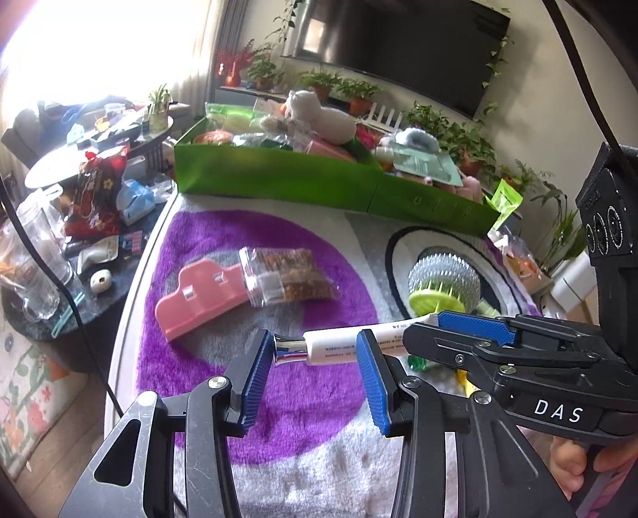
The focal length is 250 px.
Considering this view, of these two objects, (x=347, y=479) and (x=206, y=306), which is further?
(x=206, y=306)

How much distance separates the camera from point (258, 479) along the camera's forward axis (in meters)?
0.111

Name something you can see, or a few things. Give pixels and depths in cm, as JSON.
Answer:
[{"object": "snack pack", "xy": [290, 274], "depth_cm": 20.7}, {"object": "green boxes", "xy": [279, 175], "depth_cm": 28.4}, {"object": "white tube", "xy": [335, 347], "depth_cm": 11.8}, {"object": "rug", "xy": [311, 418], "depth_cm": 14.8}]

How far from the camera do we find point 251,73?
1528 millimetres

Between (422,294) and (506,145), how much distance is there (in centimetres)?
168.6

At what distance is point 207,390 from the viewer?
7.0cm

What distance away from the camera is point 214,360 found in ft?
0.519

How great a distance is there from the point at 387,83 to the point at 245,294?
180.3 centimetres

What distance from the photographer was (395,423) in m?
0.063

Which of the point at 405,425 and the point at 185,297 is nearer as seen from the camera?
the point at 405,425

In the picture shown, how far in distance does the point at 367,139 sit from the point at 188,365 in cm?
44.5

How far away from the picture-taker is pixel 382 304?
9.24 inches

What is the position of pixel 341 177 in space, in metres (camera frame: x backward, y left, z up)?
(-0.293, -0.031, 0.120)

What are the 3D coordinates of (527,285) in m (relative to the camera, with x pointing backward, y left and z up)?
(-1.080, -1.271, -0.078)

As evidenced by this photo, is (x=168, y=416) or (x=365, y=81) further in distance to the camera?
(x=365, y=81)

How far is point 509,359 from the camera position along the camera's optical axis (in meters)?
0.070

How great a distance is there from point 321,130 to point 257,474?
41.7 cm

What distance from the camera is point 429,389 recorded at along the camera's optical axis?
70 mm
